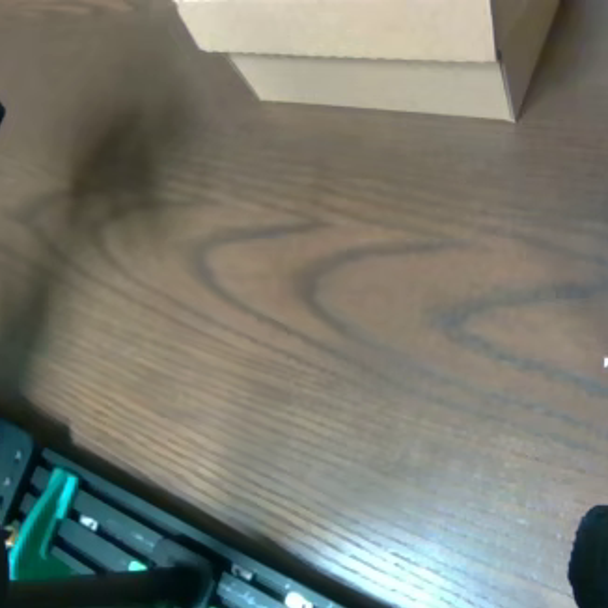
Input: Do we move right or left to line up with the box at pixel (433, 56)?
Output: right
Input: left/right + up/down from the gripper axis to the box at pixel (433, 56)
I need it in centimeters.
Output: right by 8, up by 7
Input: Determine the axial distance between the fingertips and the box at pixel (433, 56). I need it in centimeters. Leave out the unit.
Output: 28
